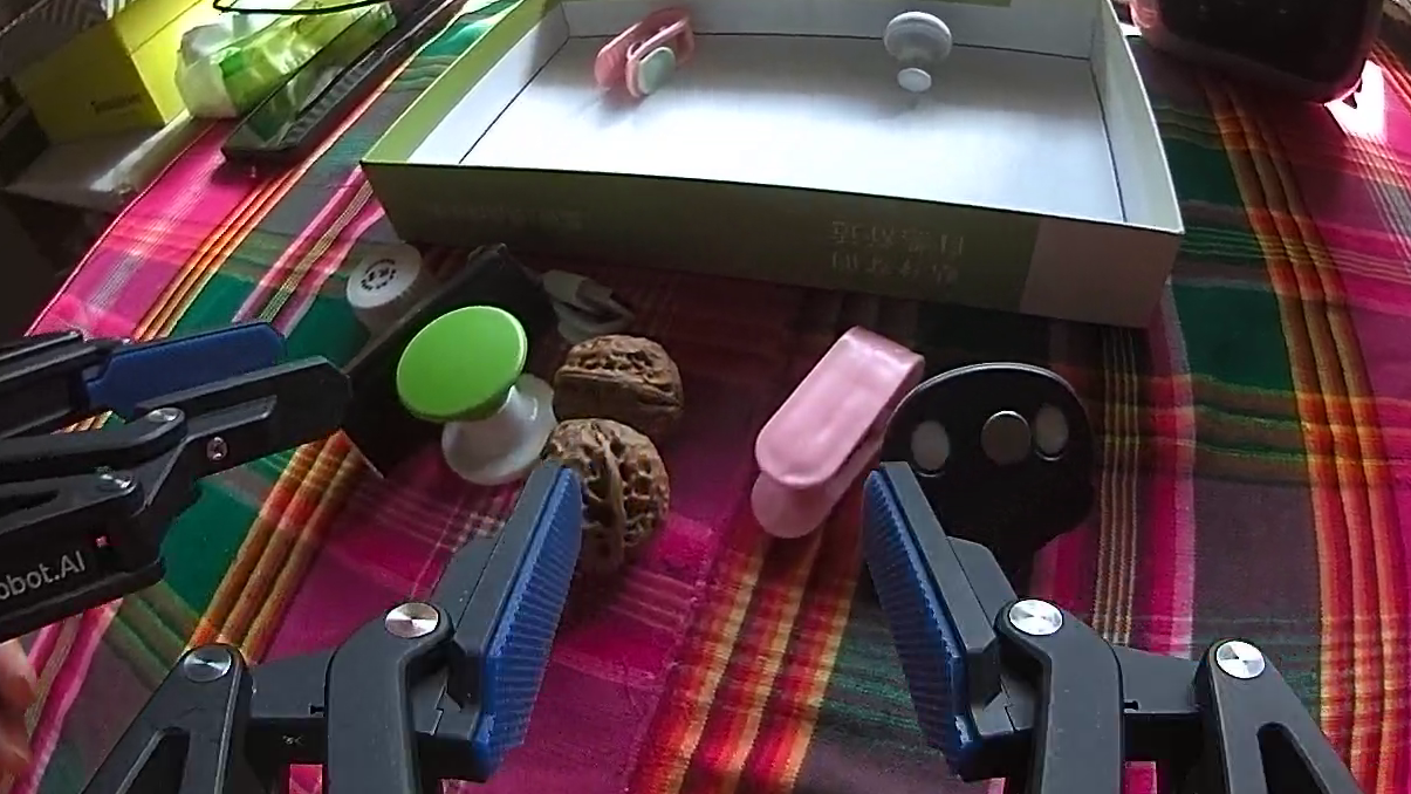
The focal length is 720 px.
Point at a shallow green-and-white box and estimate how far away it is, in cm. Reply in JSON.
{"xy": [1015, 186], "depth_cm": 21.5}
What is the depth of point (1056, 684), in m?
0.06
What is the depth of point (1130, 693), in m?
0.07
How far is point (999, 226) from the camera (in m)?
0.16
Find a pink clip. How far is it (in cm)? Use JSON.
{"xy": [821, 440], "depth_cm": 14.0}
